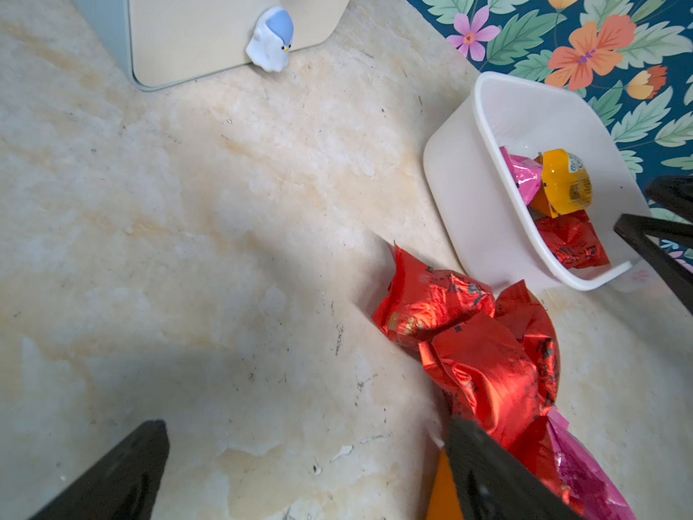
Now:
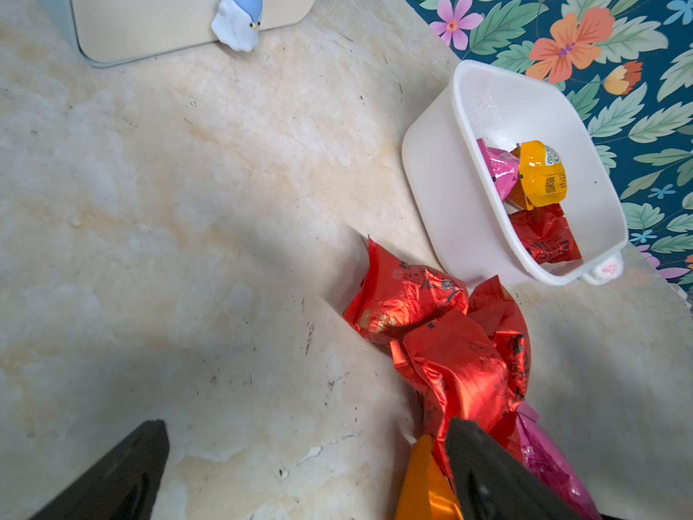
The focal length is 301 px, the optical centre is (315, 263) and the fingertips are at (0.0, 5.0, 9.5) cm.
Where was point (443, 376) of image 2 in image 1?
[472, 377]
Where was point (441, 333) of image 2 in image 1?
[469, 336]
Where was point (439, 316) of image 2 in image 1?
[465, 319]
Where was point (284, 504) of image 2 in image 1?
[318, 500]
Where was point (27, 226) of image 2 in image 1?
[89, 233]
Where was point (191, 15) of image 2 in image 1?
[228, 41]
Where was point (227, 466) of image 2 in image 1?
[265, 460]
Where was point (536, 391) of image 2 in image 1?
[565, 398]
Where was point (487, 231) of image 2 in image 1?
[511, 236]
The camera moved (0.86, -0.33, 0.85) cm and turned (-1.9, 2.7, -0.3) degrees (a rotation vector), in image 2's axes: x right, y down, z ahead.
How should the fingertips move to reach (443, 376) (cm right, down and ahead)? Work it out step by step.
Same point in image 1: (472, 377)
Lens distortion: small
Without the rotation = (472, 377) rotated by (1.9, -2.7, 0.3) degrees = (452, 364)
Shift in y = 364 - 376 = -12 px
Pixels from centre = 364 - 263 = 101 px
Depth = (focal length * move down - pixels from centre * move ahead) / shift = (301 * (-0.33) - 101 * 0.85) / (-12) = (-99.33 - 85.85) / (-12) = -185.18 / (-12) = 15.4 cm
Right of the camera: about 6.5 cm
Down from the camera: about 5.4 cm
Offset = (right, down, depth) - fingertips = (6.5, 5.4, 15.4) - (0.0, 5.0, 9.5) = (6.5, 0.4, 5.9) cm
Is that point where the fingertips would close? no
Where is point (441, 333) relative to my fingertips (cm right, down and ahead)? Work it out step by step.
Same point in image 1: (469, 336)
Lens distortion: small
Without the rotation = (469, 336) rotated by (1.9, -2.7, 0.3) degrees = (450, 325)
Shift in x = 450 - 441 = 9 px, too small to triangulate
Estimated depth: about 17.1 cm
Right of the camera: about 7.2 cm
Down from the camera: about 3.7 cm
Offset = (right, down, depth) - fingertips = (7.2, 3.7, 17.1) - (0.0, 5.0, 9.5) = (7.2, -1.3, 7.6) cm
Is that point where the fingertips would close? no
